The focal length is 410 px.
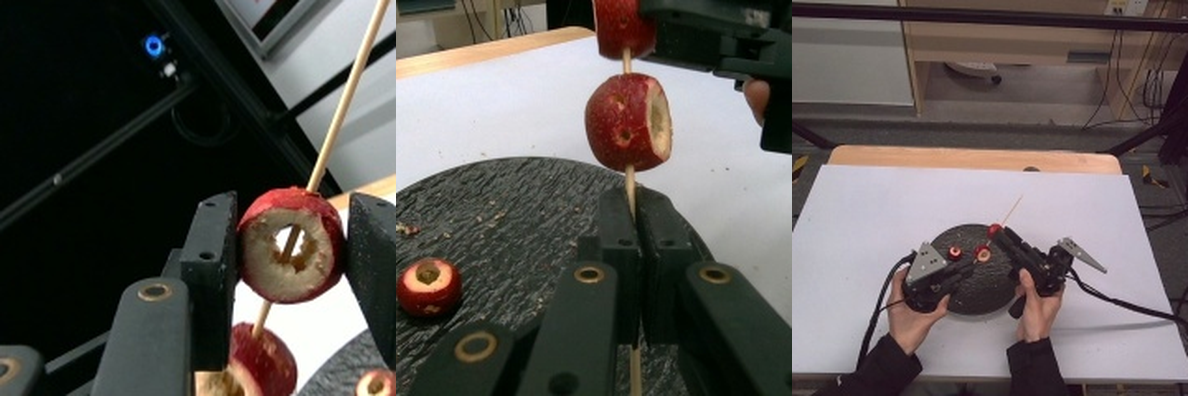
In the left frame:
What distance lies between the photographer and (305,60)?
166.7 cm

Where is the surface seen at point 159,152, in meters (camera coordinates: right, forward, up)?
(-0.136, 1.560, 0.170)

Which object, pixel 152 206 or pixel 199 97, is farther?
pixel 199 97

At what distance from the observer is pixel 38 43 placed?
4.705 ft

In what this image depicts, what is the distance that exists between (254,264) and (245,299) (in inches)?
17.83

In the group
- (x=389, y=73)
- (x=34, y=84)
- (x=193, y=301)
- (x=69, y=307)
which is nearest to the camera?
(x=193, y=301)

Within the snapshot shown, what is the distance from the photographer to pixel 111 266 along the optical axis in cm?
139.1

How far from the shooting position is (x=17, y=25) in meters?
1.41

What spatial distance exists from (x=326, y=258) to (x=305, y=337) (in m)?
0.28

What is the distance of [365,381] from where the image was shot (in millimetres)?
210

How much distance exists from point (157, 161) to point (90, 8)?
1.972 feet

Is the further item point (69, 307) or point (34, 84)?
point (34, 84)

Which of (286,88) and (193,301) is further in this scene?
(286,88)

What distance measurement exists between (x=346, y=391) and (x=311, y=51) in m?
1.61

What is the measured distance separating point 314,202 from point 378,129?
174.1 centimetres

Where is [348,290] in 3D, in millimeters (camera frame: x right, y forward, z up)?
(140, 360, -86)

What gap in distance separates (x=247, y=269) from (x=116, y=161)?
1.40 m

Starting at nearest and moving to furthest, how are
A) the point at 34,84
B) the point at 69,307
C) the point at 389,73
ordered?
the point at 69,307, the point at 34,84, the point at 389,73

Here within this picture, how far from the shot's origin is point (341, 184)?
1943mm

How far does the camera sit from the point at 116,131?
1475mm

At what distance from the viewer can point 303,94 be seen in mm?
1767

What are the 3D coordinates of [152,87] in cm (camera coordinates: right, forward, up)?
(-16.8, 161.1, 42.7)

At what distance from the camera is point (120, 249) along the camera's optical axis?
1.42m
